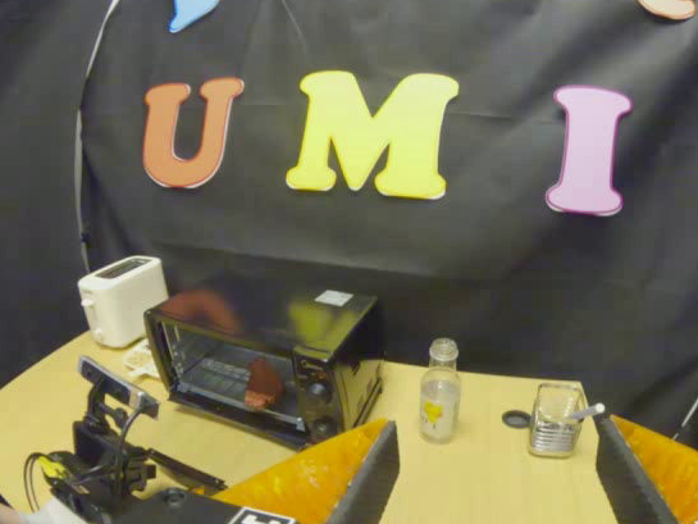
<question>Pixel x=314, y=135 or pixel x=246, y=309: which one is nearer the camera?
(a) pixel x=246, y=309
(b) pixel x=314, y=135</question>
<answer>a</answer>
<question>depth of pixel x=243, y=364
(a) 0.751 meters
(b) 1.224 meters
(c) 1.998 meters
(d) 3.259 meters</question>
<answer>a</answer>
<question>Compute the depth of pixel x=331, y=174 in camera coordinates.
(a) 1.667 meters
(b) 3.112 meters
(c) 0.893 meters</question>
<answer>c</answer>
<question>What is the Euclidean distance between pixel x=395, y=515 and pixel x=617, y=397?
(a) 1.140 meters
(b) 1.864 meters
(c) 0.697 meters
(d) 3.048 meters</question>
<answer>c</answer>
